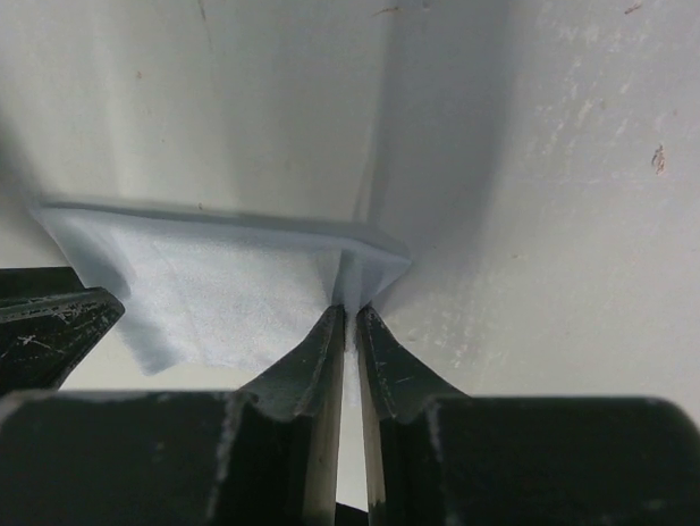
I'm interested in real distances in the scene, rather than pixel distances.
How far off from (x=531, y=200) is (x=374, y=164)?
0.136ft

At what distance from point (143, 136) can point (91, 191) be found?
0.113 feet

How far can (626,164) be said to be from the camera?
0.102 metres

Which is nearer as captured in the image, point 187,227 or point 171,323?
point 187,227

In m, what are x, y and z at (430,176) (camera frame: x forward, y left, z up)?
(0.117, -0.021, 0.023)

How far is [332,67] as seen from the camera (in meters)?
0.107

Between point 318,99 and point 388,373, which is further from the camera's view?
point 318,99

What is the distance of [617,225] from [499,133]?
1.53 inches

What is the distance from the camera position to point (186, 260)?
0.507 feet

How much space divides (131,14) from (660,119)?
0.129 metres

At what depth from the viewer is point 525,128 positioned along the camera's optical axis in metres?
0.104

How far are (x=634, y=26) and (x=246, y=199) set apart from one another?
0.105 meters

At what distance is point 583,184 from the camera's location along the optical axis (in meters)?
0.108

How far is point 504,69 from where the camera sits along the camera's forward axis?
9.8 centimetres

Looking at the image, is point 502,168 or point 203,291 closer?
point 502,168

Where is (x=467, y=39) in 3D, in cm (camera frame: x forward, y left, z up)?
(9.6, -2.6, 4.9)

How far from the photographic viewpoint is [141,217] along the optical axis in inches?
5.89

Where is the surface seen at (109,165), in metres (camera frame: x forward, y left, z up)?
(0.142, 0.077, 0.031)

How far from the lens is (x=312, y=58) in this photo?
0.107 meters

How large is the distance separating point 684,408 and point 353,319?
11.0cm

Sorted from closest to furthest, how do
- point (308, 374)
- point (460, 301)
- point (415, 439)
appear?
point (415, 439), point (308, 374), point (460, 301)

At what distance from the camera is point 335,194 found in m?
0.127

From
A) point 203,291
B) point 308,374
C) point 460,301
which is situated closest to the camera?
point 308,374
